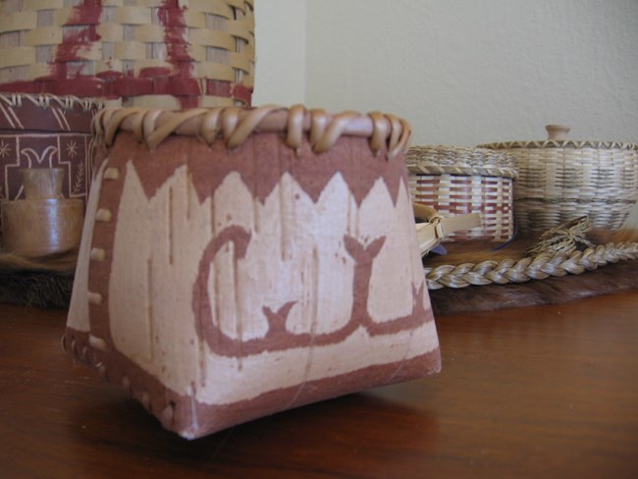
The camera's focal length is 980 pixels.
For this image, determine the depth of the woven basket near column 465, row 186. Answer in a sentence. Looking through the camera, the woven basket near column 465, row 186 is about 56.2 cm away.
Compute the depth of the spot at pixel column 184, row 269 in camera coordinates. Answer in a sentence. From where the picture was taken, the spot at pixel column 184, row 269 is about 22.9 cm away.
Which one's further back, the spot at pixel column 198, row 242 or the spot at pixel column 12, row 263? Answer in a sentence. Of the spot at pixel column 198, row 242 and the spot at pixel column 12, row 263, the more remote from the camera is the spot at pixel column 12, row 263.
Give me the depth of the spot at pixel column 202, row 36. Answer in a sentence. The distance from the camera to the spot at pixel column 202, row 36 comes out to 54.5 cm.
